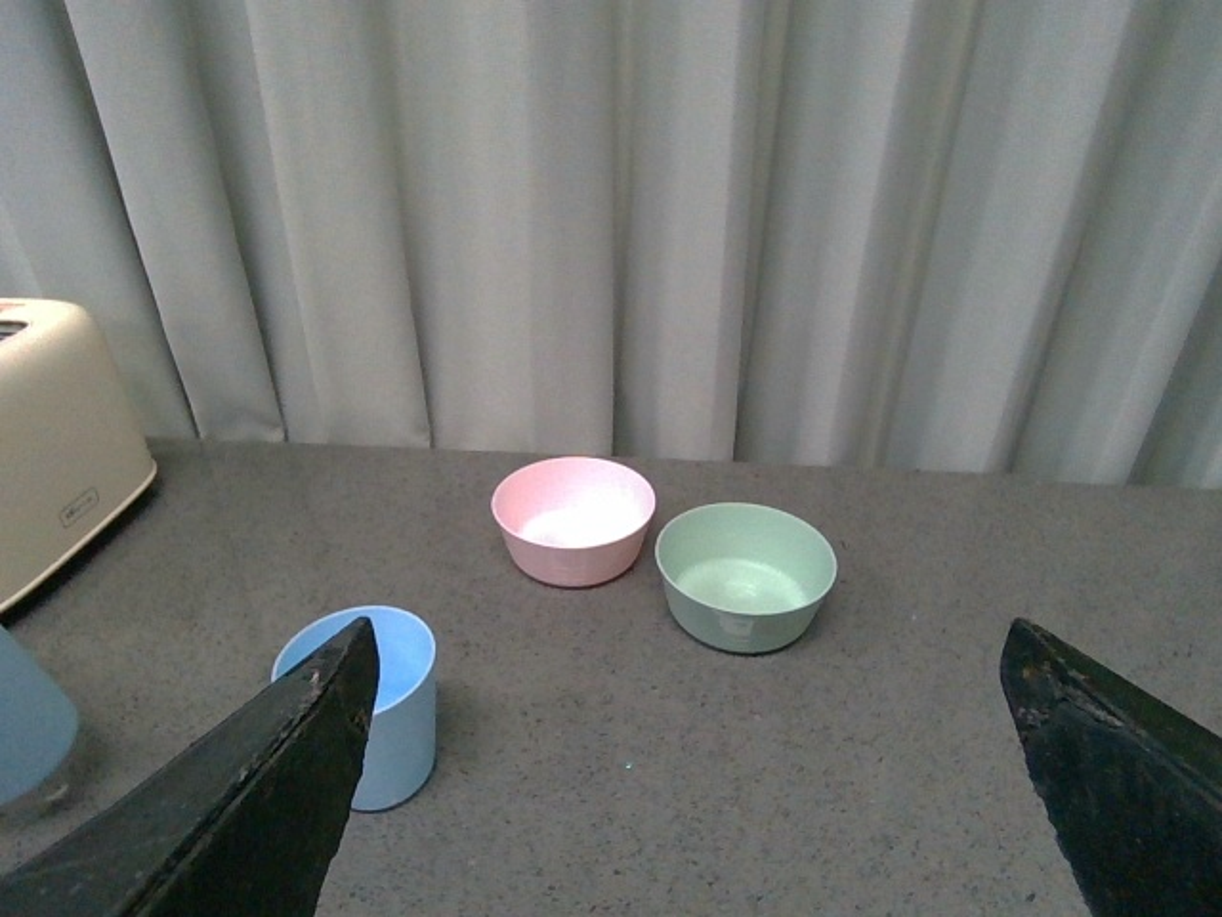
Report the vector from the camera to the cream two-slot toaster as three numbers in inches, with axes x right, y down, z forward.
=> (-15.4, -0.1, 21.7)
